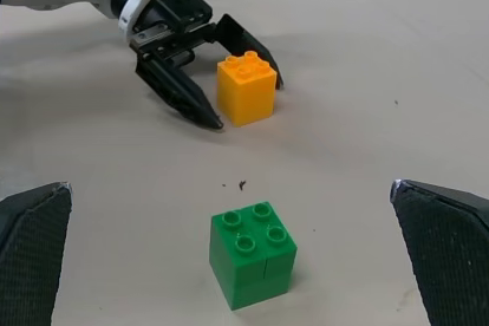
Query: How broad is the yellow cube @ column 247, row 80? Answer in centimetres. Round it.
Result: Around 4 centimetres across.
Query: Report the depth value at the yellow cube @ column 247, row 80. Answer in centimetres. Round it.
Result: Estimated at 31 centimetres.
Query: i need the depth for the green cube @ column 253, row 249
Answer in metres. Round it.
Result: Its depth is about 0.20 metres.
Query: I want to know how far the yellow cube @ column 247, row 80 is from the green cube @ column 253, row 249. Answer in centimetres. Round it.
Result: That's roughly 14 centimetres.
